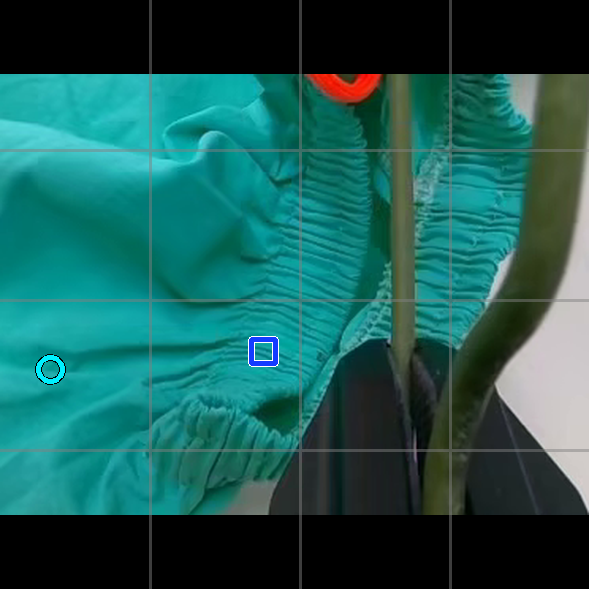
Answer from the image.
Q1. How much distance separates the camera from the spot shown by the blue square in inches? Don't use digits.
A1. Five inches.

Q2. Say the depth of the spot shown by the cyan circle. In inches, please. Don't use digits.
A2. Five inches.

